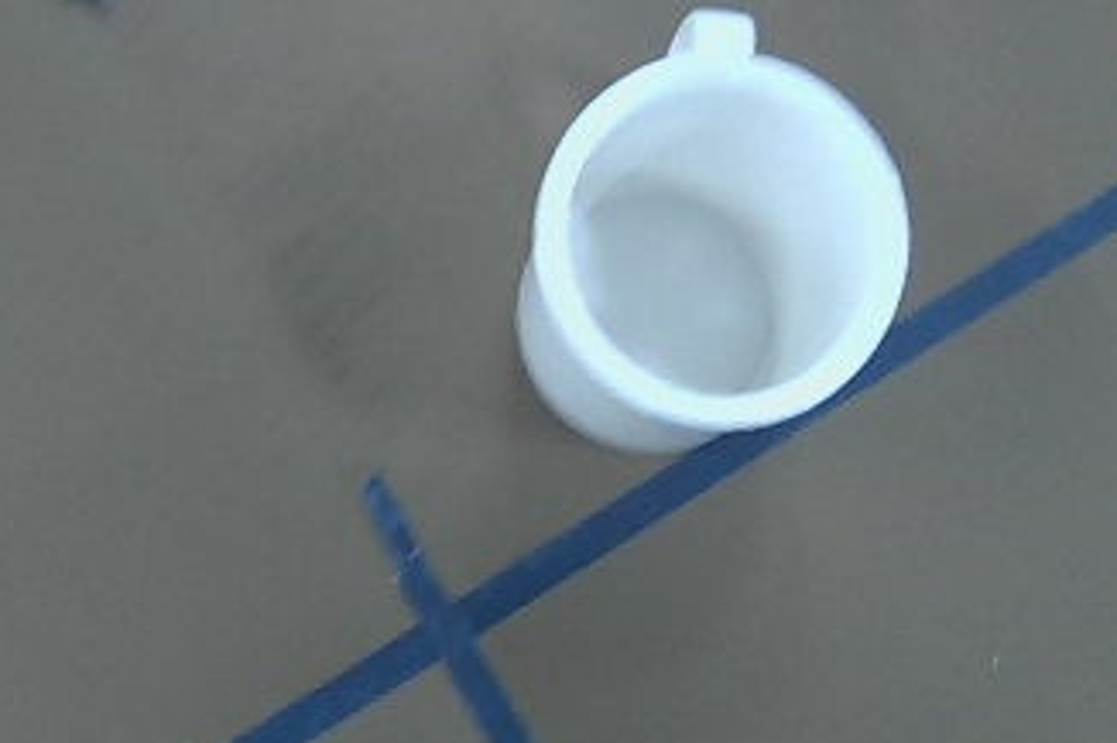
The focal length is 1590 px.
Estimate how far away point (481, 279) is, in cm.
38.3
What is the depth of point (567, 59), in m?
0.40
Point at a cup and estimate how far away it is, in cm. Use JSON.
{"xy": [714, 275], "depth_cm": 38.3}
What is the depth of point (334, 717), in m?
0.36
